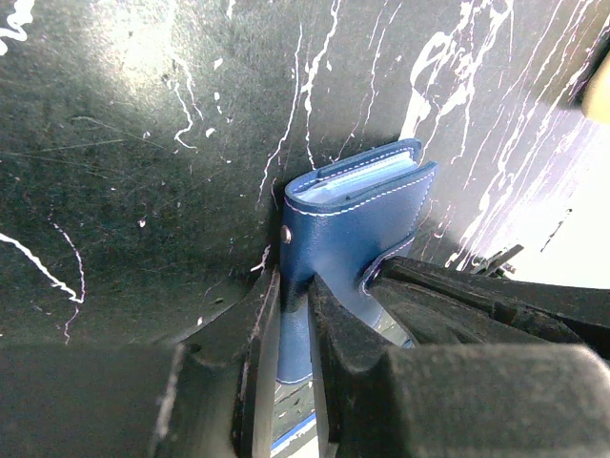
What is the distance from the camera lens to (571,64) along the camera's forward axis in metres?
0.242

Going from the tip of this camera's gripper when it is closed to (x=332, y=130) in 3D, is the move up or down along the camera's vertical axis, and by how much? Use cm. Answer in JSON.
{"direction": "up", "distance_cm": 5.3}

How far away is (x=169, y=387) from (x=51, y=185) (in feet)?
0.205

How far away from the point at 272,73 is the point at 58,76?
49 mm

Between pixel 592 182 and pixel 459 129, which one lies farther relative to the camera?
pixel 592 182

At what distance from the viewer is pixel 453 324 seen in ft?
0.450

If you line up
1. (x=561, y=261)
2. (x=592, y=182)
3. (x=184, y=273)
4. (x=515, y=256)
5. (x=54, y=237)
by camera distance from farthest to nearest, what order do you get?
(x=561, y=261) > (x=592, y=182) > (x=515, y=256) > (x=184, y=273) > (x=54, y=237)

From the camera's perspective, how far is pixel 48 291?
90 mm

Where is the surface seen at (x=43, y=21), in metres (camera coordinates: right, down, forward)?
(-0.043, -0.035, 0.062)

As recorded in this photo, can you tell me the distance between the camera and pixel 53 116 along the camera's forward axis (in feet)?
0.231

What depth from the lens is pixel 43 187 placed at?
0.076 metres

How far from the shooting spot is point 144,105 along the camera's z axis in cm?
8.0

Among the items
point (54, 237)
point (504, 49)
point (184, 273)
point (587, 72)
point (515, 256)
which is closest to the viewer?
point (54, 237)

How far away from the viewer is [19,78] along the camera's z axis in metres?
0.064

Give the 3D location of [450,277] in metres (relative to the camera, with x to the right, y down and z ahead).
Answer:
(0.062, 0.018, 0.151)

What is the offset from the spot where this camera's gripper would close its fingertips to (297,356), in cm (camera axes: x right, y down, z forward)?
(0.2, 3.6, 1.4)

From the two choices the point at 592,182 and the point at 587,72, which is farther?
the point at 592,182

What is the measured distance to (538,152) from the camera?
1.008 feet

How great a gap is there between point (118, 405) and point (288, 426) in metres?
0.291

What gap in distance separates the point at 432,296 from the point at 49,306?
0.130m

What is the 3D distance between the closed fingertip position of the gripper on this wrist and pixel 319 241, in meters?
0.029

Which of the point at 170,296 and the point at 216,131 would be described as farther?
the point at 170,296

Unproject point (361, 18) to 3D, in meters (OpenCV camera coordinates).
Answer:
(0.018, -0.061, 0.106)

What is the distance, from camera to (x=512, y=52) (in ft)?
0.583

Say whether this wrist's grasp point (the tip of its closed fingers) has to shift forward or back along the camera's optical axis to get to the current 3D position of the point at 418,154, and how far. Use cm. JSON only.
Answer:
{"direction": "forward", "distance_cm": 2.5}

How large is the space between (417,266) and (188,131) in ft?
0.357

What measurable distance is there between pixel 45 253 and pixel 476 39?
168 mm
